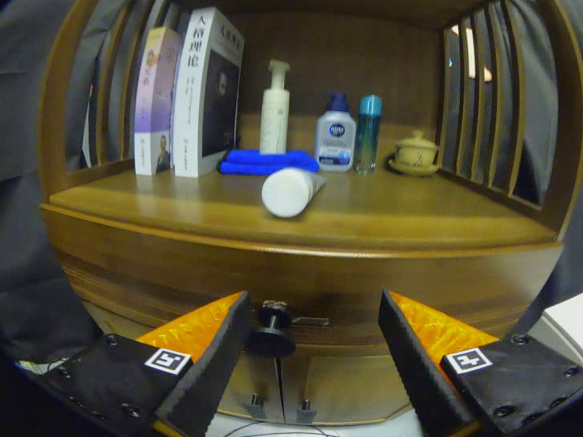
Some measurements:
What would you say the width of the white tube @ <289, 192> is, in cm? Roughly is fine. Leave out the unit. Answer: 4
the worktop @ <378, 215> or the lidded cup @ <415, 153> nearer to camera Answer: worktop
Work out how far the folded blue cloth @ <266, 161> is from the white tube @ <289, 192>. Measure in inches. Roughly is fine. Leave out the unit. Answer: 6
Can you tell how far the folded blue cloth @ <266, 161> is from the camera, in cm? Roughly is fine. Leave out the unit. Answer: 33
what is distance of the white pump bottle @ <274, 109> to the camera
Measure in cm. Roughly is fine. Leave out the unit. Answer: 37
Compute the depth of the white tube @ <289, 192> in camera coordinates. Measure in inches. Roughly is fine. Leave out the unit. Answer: 7
